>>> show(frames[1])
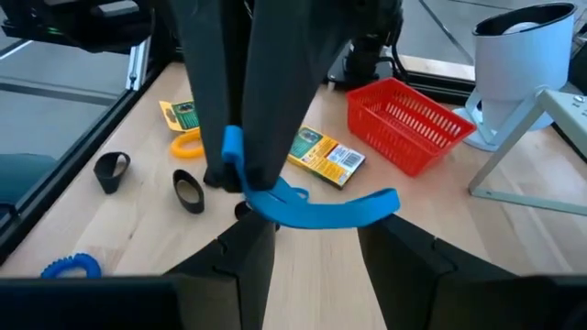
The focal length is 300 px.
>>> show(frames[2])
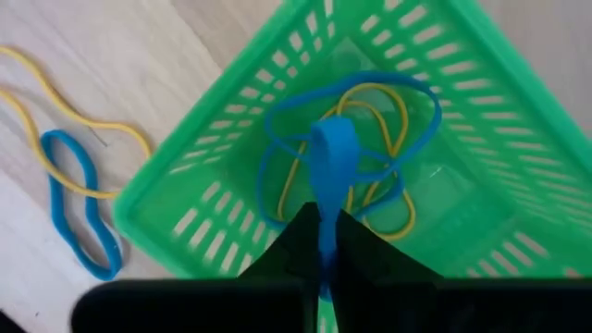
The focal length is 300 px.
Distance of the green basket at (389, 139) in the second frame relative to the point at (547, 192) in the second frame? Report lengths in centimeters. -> A string stretched from the point at (547, 192) in the second frame to the green basket at (389, 139) in the second frame would measure 6.0 cm.
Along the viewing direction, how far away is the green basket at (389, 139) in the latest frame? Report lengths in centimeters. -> From the lens, the green basket at (389, 139) in the latest frame is about 13.3 cm away.
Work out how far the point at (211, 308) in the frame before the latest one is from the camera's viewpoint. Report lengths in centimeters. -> Measured from the camera, the point at (211, 308) in the frame before the latest one is 4.4 cm away.
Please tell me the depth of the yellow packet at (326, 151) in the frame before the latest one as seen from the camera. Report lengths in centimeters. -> The yellow packet at (326, 151) in the frame before the latest one appears at a camera distance of 39.6 cm.
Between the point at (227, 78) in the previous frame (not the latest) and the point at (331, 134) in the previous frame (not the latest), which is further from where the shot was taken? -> Of the pair the point at (331, 134) in the previous frame (not the latest) and the point at (227, 78) in the previous frame (not the latest), the one farther out is the point at (331, 134) in the previous frame (not the latest).
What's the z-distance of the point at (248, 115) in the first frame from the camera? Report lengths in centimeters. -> Seen from the camera, the point at (248, 115) in the first frame lies at a depth of 6.4 cm.
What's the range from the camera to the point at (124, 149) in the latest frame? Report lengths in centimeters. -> Seen from the camera, the point at (124, 149) in the latest frame lies at a depth of 13.8 cm.
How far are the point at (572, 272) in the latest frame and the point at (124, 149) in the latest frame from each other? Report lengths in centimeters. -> The point at (124, 149) in the latest frame lies at a distance from the point at (572, 272) in the latest frame of about 19.3 cm.
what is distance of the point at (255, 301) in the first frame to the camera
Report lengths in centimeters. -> The point at (255, 301) in the first frame lies at roughly 7.4 cm from the camera.
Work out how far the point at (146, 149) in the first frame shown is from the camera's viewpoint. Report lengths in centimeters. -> The point at (146, 149) in the first frame shown sits 37.3 cm from the camera.
